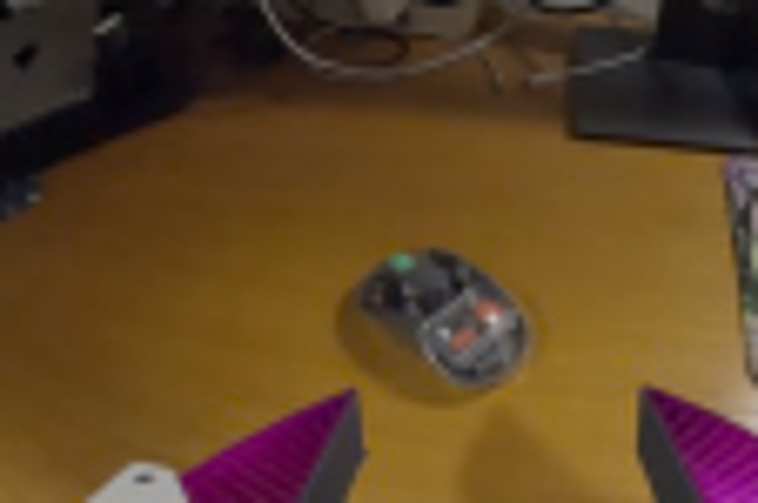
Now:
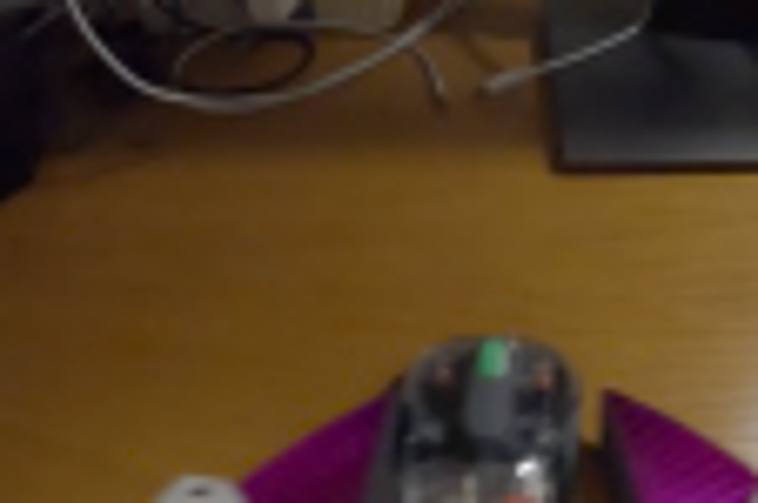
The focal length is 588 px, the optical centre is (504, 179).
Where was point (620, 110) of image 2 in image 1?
[620, 104]
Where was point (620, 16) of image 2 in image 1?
[630, 42]
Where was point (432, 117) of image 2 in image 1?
[492, 98]
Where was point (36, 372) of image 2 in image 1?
[195, 226]
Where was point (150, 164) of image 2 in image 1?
[287, 108]
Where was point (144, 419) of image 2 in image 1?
[284, 251]
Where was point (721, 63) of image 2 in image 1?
[699, 81]
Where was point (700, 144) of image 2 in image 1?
[671, 129]
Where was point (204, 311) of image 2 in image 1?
[332, 194]
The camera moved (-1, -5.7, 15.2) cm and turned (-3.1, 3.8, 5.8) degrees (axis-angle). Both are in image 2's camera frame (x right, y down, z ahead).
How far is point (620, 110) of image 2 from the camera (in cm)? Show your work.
In image 1: (620, 104)
Lens distortion: small
With the camera's turn undone = (620, 104) rotated by (3.1, -3.8, -5.8) degrees = (571, 63)
Parallax in x = 571 − 620 = -49 px
Pixels from centre = 571 − 504 = 67 px
Depth = (focal length × move right − pixels from centre × move ahead) / parallax = (588 × (-1) − 67 × 15.2) / (-49) = (-588 − 1018.4) / (-49) = -1606.4 / (-49) = 32.8 cm
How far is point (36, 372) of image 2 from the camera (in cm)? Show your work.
In image 1: (195, 226)
Lens distortion: too large to triangulate
Depth by eye ≈ 19.8 cm
